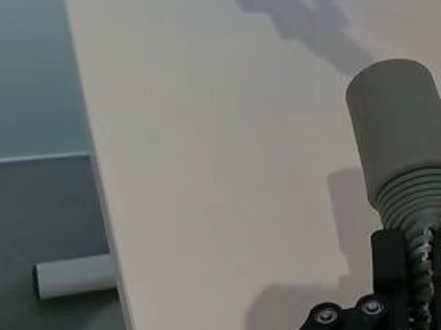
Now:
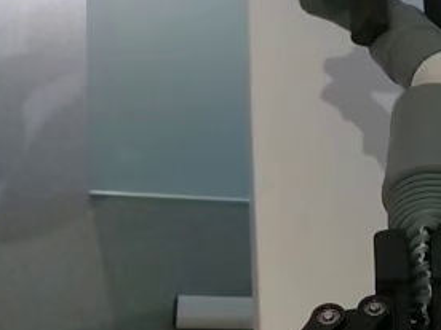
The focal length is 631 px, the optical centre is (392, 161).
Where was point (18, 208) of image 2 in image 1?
out of view
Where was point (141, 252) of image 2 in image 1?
out of view
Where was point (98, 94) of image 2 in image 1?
out of view
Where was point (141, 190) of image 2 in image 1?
out of view
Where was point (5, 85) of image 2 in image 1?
out of view
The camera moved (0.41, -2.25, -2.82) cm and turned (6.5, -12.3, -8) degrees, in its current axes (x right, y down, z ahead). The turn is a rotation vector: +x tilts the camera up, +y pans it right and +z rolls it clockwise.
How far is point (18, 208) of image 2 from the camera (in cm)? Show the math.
Same point in image 1: out of view, so can't triangulate
Estimated depth ≈ 131.8 cm
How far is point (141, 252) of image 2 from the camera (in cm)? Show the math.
Same point in image 1: out of view, so can't triangulate
Estimated depth ≈ 133.0 cm
